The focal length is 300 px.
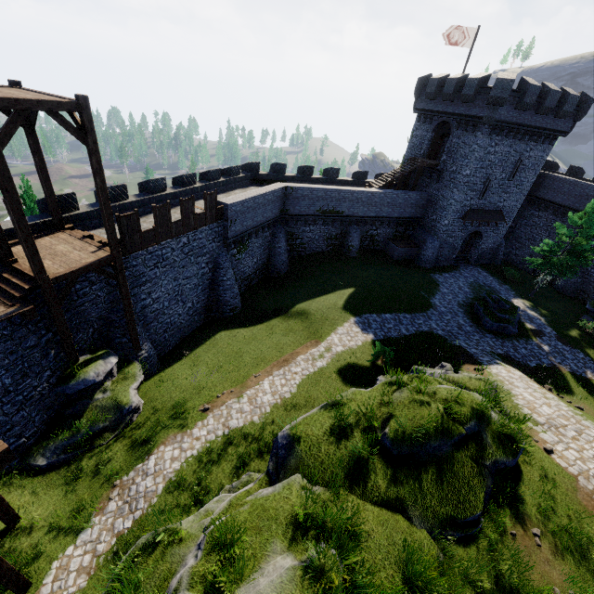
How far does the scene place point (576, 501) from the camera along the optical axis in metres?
9.20

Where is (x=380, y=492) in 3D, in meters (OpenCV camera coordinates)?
(2.29, 5.33, 8.11)

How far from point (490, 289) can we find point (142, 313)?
103ft

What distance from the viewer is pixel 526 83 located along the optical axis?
24266 millimetres

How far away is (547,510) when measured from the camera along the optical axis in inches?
350

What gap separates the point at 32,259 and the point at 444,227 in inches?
1295

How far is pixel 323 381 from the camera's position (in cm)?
1695

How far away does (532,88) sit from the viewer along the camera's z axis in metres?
24.2

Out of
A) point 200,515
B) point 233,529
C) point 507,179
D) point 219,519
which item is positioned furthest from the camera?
point 507,179

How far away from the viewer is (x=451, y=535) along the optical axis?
25.7 feet

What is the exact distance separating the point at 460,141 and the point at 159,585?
35.8 metres

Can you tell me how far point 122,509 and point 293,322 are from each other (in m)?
14.8

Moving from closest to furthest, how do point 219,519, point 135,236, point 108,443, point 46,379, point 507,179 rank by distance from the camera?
point 219,519, point 46,379, point 108,443, point 135,236, point 507,179

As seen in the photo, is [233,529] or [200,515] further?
[200,515]

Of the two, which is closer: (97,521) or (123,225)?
(97,521)

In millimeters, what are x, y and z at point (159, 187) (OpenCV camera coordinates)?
(-9274, -7400, 19984)

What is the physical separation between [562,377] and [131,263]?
2830cm

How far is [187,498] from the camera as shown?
1117 cm

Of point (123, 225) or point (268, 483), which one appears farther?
point (123, 225)

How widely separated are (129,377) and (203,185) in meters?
15.2

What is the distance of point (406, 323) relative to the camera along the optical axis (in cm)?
2284

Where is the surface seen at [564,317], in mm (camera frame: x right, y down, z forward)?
(24427, 1905, 27094)

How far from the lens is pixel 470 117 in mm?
26875
